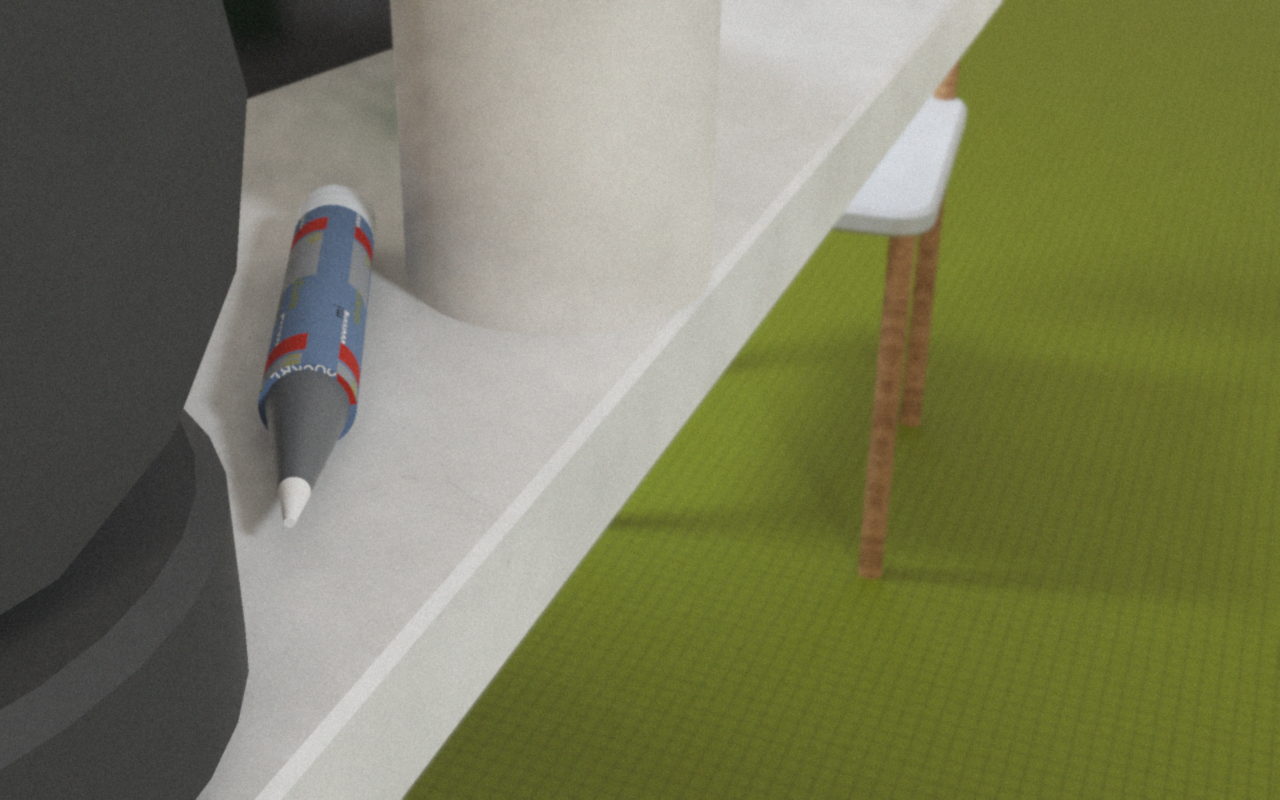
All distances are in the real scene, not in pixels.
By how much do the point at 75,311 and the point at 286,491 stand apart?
0.284ft

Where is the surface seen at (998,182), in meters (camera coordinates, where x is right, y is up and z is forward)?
(0.672, 0.408, 3.055)

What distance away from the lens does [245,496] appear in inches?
11.34

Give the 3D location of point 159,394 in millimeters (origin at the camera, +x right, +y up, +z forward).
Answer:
(-60, 1, 202)

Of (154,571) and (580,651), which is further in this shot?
(580,651)

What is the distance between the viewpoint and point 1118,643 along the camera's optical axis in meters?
1.80

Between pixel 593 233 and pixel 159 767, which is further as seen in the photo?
pixel 593 233

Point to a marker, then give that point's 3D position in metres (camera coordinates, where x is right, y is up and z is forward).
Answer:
[317, 340], at (-0.060, 0.011, 0.303)

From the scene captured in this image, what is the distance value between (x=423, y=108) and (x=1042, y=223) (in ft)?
8.75

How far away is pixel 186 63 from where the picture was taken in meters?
0.19

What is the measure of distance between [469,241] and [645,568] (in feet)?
5.23

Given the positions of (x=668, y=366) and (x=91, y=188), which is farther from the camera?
(x=668, y=366)

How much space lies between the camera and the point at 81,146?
181 mm

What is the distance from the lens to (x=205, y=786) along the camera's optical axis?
21.7 centimetres

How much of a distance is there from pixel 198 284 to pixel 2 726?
57mm

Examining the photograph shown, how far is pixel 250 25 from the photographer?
47.6 centimetres

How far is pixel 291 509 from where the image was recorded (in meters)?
0.27

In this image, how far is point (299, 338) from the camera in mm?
303
